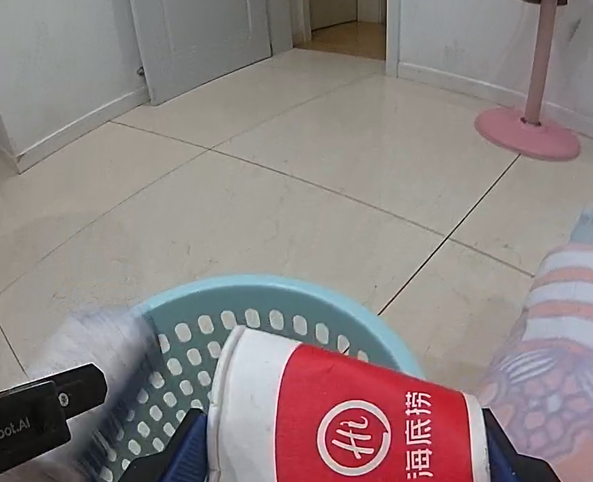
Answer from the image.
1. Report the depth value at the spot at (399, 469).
8.8 centimetres
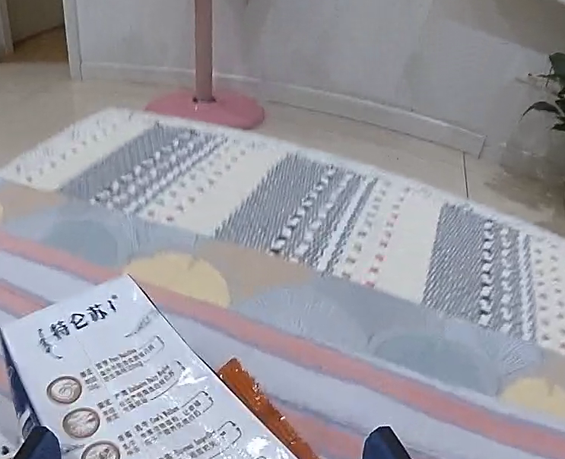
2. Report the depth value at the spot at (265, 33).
146.5 centimetres
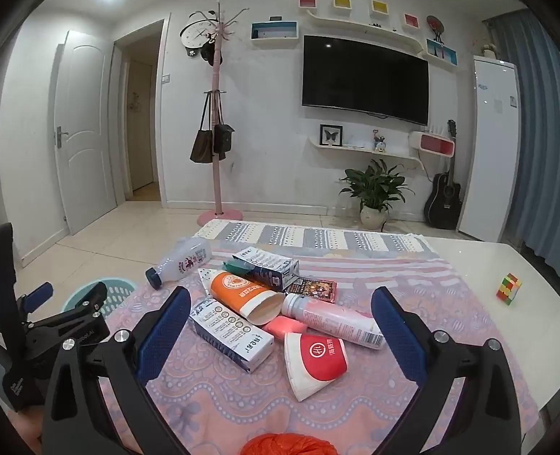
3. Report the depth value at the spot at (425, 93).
129.8 centimetres
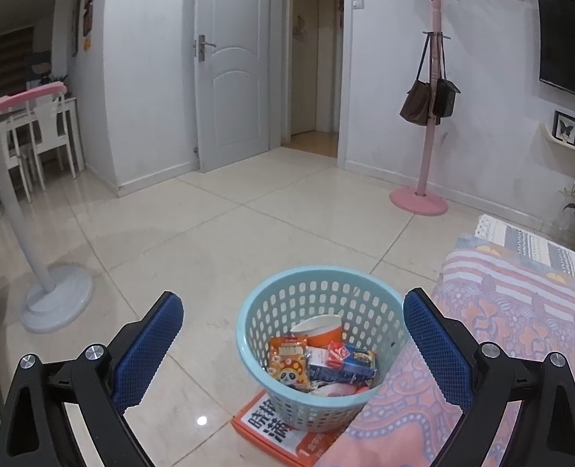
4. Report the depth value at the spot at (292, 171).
194.8 centimetres
